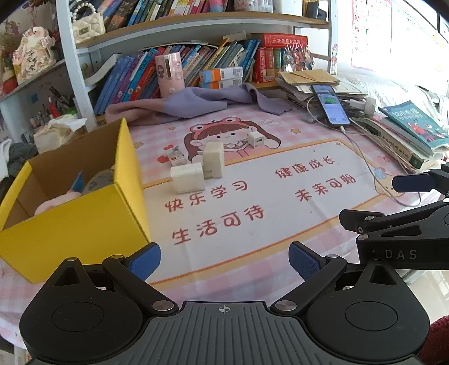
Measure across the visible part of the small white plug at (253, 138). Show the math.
Real size ≈ 3.8 cm
Endpoints: (247, 141), (264, 136)
Size in the image = √((264 - 247)² + (141 - 136)²) = 18 px
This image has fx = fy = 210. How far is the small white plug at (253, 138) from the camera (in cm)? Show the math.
Distance from the camera = focal length · real size / size in the image = 210 · 3.8 / 18 = 44.3 cm
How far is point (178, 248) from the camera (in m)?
0.266
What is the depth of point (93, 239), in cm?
21.0
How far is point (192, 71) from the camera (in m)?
0.658
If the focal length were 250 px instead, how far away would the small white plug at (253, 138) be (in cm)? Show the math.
Distance from the camera = focal length · real size / size in the image = 250 · 3.8 / 18 = 52.8 cm
